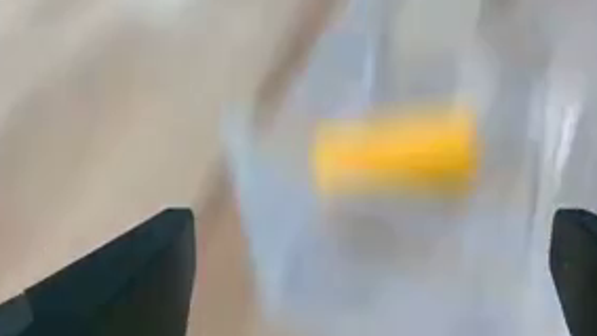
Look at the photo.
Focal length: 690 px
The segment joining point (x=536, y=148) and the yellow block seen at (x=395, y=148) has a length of 0.083 m.
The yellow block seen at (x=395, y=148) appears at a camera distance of 0.257 m.
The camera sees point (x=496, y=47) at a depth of 0.363 m.
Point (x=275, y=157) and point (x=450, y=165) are 0.075 m apart.
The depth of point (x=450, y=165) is 0.263 m.
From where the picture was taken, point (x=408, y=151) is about 0.258 m away.
